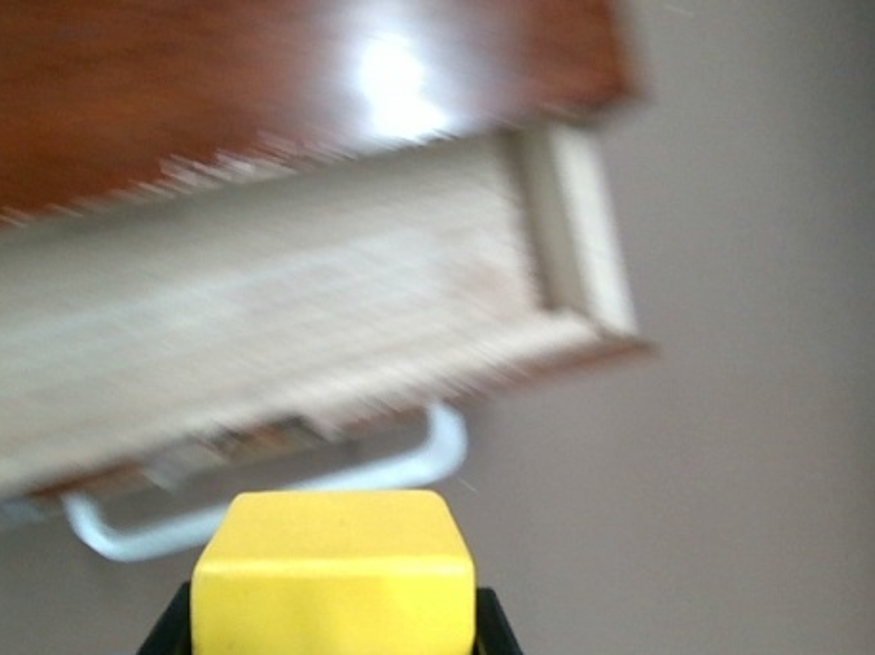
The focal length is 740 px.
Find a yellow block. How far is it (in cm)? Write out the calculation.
Location: (332, 596)
Edge pixels: (194, 652), (470, 652)
Span in the image = 470 - 194 = 276 px
Physical span ≈ 4.9 cm
Depth = focal length · physical span / span in the image = 740 · 4.9 / 276 = 13.1 cm
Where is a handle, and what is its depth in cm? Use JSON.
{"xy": [424, 466], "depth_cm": 34.7}
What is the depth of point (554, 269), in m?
0.36
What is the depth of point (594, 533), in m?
0.51
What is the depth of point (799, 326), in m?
0.53
